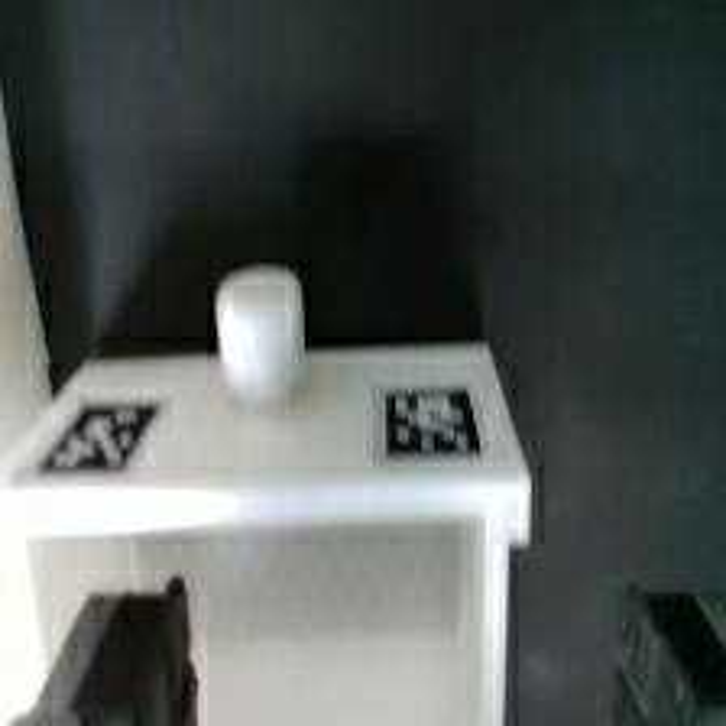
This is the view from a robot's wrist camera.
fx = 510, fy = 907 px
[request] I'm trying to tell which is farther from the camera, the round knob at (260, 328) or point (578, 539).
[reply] Point (578, 539).
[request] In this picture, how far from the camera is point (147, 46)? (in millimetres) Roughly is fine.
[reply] 129 millimeters.
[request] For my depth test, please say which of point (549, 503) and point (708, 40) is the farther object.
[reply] Point (549, 503).
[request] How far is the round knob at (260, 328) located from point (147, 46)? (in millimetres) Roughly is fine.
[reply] 53 millimeters.
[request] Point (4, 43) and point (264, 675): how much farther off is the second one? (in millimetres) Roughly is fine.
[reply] 39 millimeters.
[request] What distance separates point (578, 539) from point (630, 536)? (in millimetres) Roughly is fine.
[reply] 15 millimeters.
